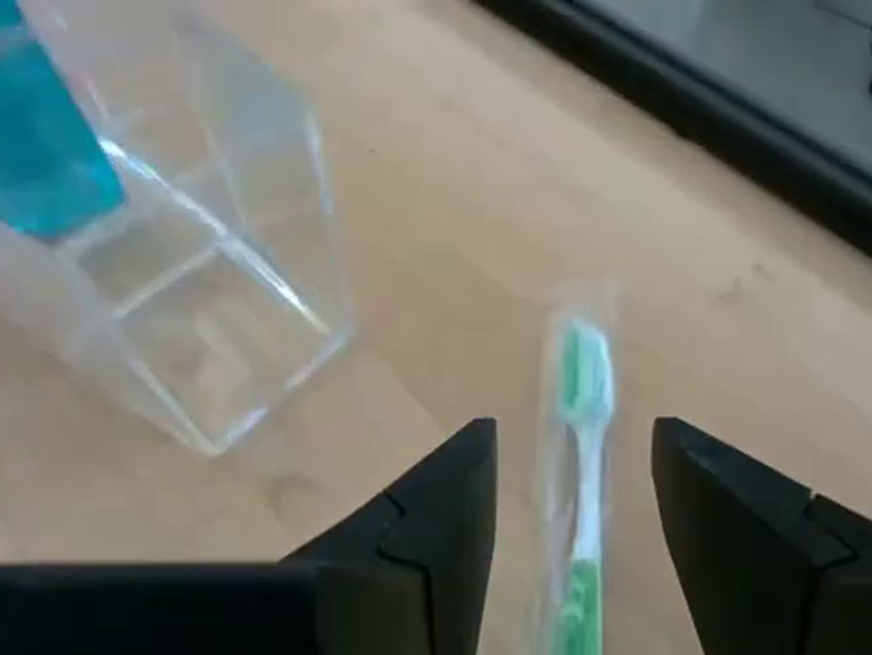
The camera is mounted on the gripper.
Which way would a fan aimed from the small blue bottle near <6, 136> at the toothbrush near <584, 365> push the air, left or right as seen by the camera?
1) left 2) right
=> 2)
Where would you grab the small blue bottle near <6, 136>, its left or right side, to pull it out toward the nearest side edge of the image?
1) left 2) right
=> 1)
